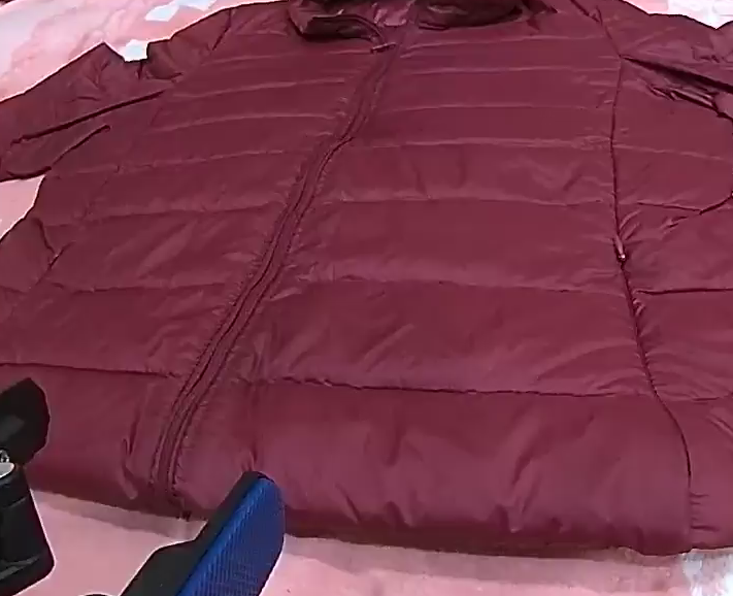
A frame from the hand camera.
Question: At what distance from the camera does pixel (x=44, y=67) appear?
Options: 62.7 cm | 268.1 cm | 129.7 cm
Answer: 62.7 cm

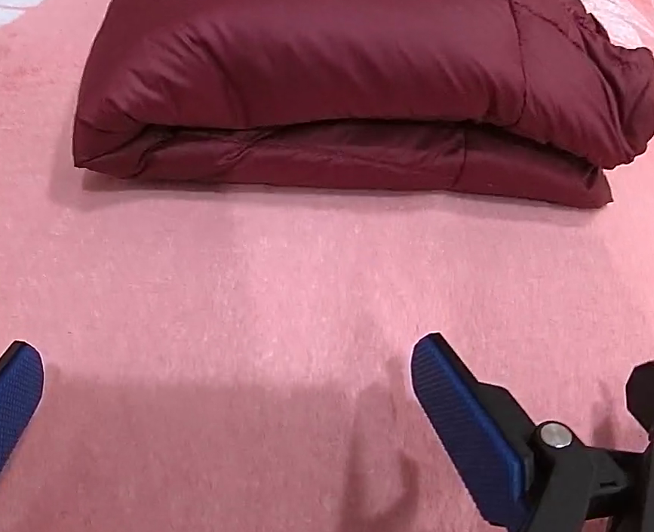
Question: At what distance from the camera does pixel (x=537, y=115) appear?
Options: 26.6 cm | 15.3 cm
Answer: 15.3 cm

